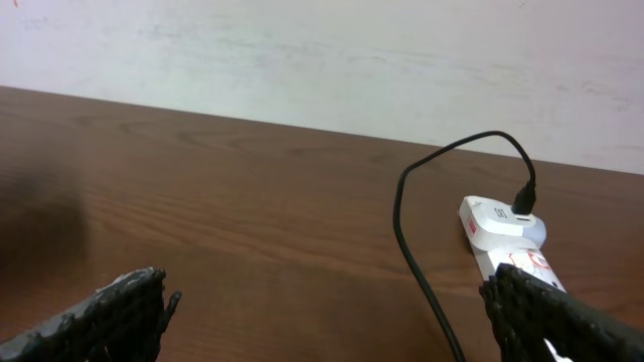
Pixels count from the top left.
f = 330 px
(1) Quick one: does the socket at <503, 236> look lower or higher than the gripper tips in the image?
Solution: higher
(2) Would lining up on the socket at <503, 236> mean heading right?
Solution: yes
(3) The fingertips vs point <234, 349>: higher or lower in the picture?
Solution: higher
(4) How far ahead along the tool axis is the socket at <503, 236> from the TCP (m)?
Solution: 0.195 metres
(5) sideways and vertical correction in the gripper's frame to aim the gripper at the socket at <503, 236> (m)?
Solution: right by 0.179 metres, down by 0.111 metres
